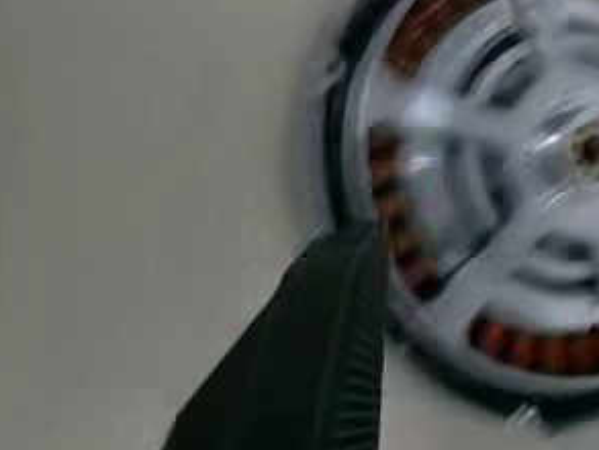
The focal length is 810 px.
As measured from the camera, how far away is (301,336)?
0.073m

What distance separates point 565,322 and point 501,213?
23 millimetres

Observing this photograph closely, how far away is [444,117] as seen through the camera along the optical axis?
0.146 metres

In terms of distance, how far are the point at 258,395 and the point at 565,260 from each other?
0.092 m

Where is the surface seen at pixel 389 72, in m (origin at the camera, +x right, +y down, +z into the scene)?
(0.017, -0.028, 0.147)

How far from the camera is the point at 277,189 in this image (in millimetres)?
149

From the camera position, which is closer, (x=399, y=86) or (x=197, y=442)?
(x=197, y=442)

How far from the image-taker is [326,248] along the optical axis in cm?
8.7

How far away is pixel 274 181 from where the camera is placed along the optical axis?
14.9 cm

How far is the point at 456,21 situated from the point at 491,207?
36 millimetres

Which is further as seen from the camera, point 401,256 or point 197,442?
point 401,256

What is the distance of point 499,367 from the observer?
13.9 centimetres

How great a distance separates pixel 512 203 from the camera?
14.5 cm

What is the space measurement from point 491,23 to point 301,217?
0.051 meters

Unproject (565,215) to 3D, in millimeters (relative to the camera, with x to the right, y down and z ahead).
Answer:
(49, -2, 144)

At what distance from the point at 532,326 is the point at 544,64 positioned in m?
0.049

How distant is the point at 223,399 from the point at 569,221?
94 millimetres

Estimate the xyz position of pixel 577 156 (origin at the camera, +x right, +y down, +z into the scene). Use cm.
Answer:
(5.2, -1.3, 14.5)

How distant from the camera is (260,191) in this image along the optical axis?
0.489 ft

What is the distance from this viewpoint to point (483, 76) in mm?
146
